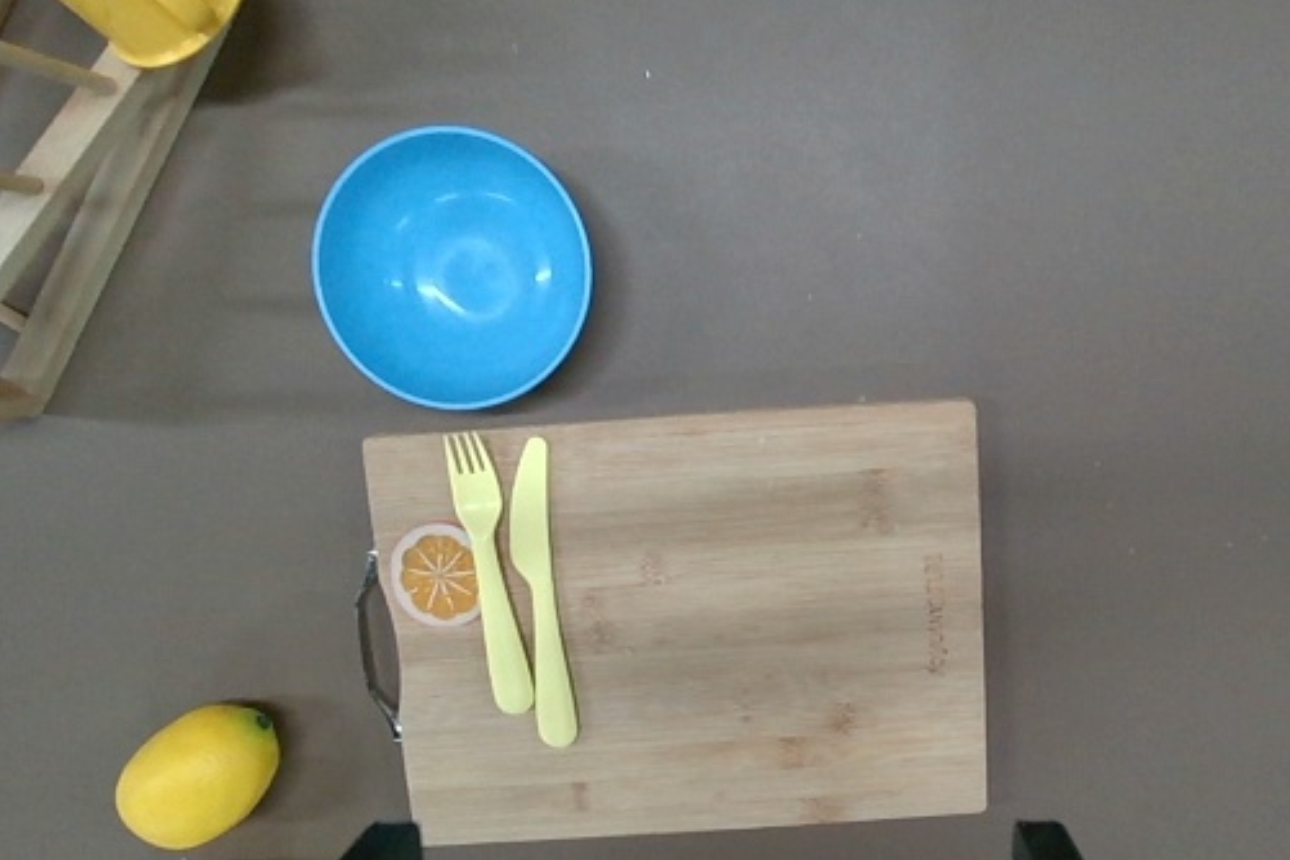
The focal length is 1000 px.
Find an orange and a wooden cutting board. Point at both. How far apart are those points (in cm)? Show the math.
Orange: pixel (433, 570), depth ≈ 54.0 cm
Wooden cutting board: pixel (771, 570), depth ≈ 54.5 cm
Difference in the image plane ≈ 18.3 cm
Depth difference = 54.5 − 54.0 = 0.5 cm
Total distance = √(difference in the image plane² + depth difference²) = √(18.3² + 0.5²) = 18.3 cm
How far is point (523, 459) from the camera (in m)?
0.532
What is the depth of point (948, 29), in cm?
51.6
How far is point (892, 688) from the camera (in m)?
0.556
